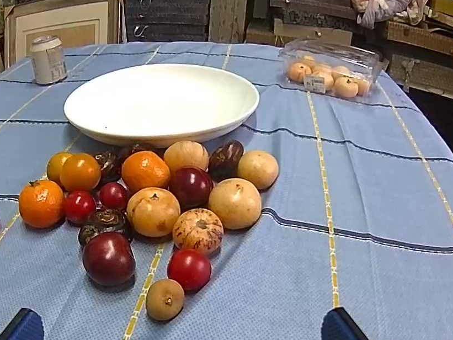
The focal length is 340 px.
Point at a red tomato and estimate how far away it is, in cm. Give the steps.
Location: (190, 269)
Opposite edges: (172, 254), (206, 283)
Apparent size = √((206 - 172)² + (283 - 254)²) = 45 px
Actual size ≈ 3.2 cm
Depth = focal length · actual size / apparent size = 340 · 3.2 / 45 = 24.2 cm
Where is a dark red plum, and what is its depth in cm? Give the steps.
Location: (108, 260)
Opposite edges: (99, 234), (116, 285)
Apparent size = √((116 - 99)² + (285 - 234)²) = 54 px
Actual size ≈ 4.0 cm
Depth = focal length · actual size / apparent size = 340 · 4.0 / 54 = 25.2 cm
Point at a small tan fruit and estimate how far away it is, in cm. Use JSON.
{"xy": [166, 299], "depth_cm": 22.0}
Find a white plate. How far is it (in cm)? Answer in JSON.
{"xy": [162, 111], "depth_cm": 45.3}
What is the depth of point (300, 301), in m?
0.240
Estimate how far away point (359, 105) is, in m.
0.489
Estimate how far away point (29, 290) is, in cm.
25.4
